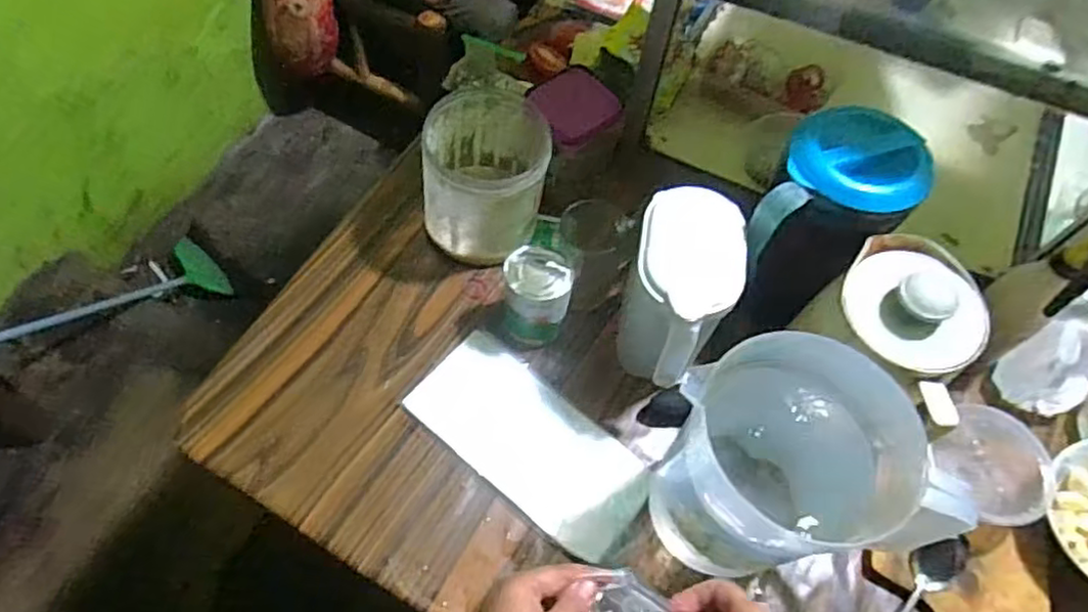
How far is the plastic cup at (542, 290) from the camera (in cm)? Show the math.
Endpoints: (536, 245), (536, 348)
True span: about 11.7 cm
Apparent span = 348 - 245 = 103 px
Focal length: about 680 px
Depth = focal length * true span / apparent span = 680 * 11.7 / 103 = 77.2 cm
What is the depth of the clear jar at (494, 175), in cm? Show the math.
Endpoints: (485, 85), (485, 266)
True span: about 22.3 cm
Apparent span = 266 - 85 = 181 px
Depth = focal length * true span / apparent span = 680 * 22.3 / 181 = 83.8 cm
